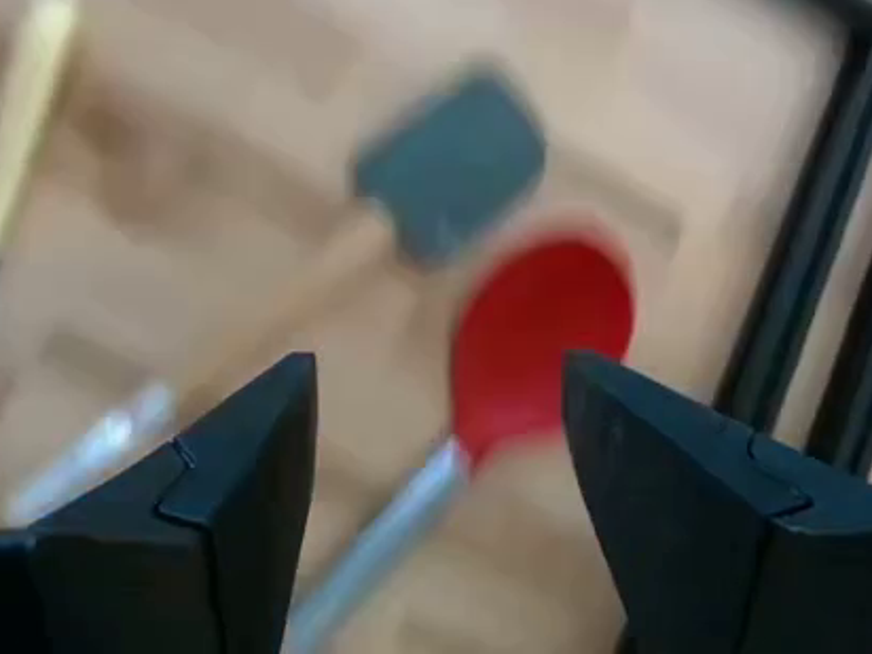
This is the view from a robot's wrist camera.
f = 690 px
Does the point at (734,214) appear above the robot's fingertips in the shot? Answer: Yes.
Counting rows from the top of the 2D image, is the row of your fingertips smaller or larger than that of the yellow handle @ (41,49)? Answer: The row number is larger for the fingertips.
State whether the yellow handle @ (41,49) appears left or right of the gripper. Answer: Pretty sure it's left.
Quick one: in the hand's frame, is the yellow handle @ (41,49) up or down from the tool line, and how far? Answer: It's 41 mm up in the gripper's frame.
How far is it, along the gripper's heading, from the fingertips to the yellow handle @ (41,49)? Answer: Approximately 197 mm.
